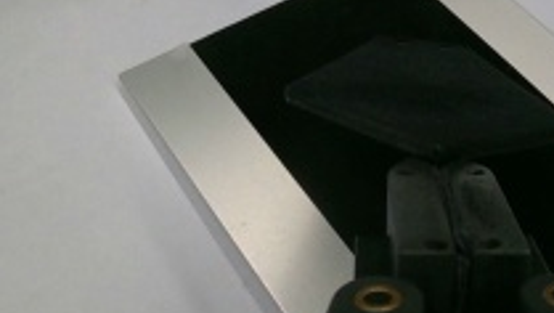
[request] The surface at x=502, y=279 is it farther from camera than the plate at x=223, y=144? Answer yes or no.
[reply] No
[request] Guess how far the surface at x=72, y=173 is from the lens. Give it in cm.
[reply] Around 21.5 cm
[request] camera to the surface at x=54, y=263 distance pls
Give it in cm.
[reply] Around 19.8 cm
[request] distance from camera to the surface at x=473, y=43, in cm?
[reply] Around 23.3 cm
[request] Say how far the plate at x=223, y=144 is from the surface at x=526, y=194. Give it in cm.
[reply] Around 11.1 cm
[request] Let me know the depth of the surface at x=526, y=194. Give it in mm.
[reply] Around 195 mm
